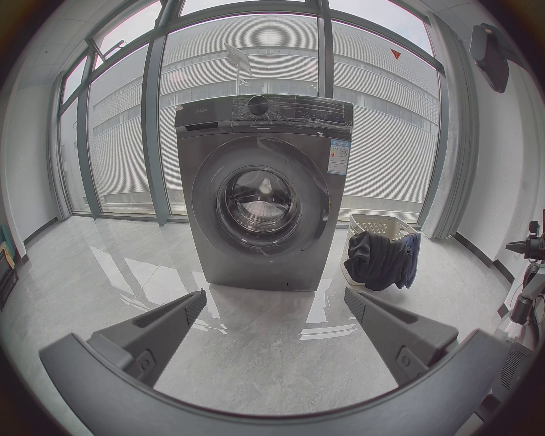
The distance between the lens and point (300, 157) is 43 cm.
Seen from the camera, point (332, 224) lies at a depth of 53 cm.
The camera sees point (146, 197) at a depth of 129 cm.
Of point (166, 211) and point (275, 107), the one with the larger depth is point (166, 211).
